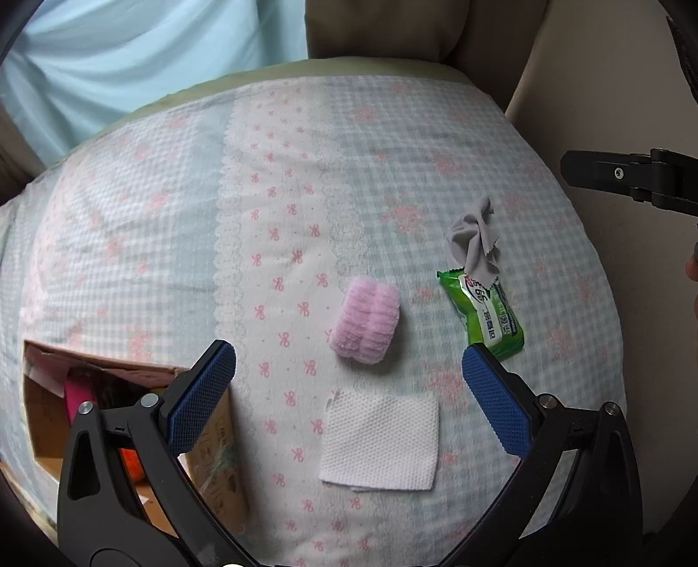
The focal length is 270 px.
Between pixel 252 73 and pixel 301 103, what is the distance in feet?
0.715

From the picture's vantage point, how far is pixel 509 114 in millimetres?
570

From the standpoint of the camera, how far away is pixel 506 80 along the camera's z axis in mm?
480

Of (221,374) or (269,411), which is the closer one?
(221,374)

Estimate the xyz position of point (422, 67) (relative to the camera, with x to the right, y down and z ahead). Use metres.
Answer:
(0.173, -0.506, 0.469)

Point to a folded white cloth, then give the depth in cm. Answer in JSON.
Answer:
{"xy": [379, 443], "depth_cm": 23.0}

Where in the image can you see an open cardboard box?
[65, 393]

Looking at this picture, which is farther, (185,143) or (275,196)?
(185,143)

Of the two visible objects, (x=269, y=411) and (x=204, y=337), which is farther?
(x=204, y=337)

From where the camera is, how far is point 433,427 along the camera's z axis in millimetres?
225

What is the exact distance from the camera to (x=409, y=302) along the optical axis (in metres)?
0.282

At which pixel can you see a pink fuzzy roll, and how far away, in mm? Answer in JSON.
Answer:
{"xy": [365, 324], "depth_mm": 234}

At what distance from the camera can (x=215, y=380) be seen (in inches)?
3.74

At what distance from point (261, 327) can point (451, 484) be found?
10.57 inches

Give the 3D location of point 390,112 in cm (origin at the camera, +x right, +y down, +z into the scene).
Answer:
(7.1, -28.6, 38.5)

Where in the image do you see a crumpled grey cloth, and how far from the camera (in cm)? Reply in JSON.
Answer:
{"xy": [473, 240], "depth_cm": 27.0}

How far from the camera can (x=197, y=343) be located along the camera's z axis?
267 mm

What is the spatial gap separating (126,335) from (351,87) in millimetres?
550

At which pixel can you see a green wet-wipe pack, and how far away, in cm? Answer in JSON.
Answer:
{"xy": [485, 312], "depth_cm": 24.3}

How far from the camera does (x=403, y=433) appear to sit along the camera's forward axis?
23.2cm

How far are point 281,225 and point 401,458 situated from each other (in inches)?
11.35

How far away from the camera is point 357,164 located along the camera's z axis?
1.118 feet
